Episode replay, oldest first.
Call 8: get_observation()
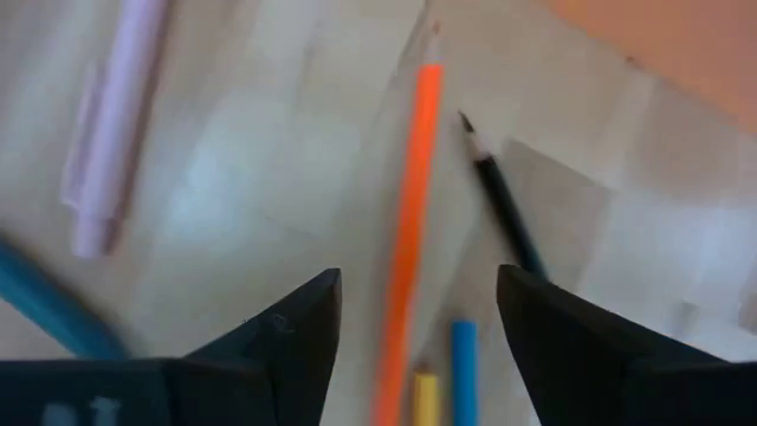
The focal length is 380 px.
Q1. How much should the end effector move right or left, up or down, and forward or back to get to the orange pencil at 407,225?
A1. left 0.2cm, then up 1.1cm, then forward 1.7cm

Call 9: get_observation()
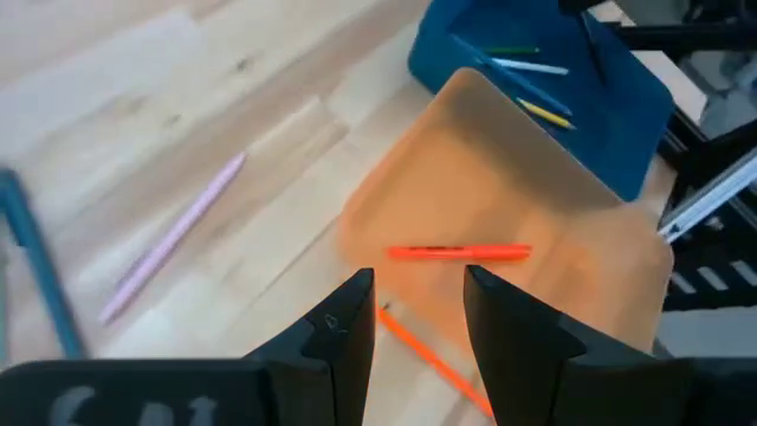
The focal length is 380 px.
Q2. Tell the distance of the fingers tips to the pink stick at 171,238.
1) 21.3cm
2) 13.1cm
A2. 1

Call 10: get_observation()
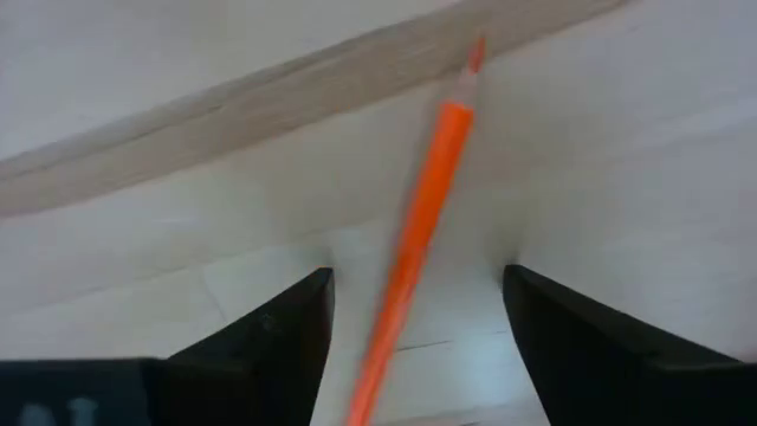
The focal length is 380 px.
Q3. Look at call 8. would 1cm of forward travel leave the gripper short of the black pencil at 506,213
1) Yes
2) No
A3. 1

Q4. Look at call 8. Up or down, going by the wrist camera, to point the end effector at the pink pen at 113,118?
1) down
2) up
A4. 2

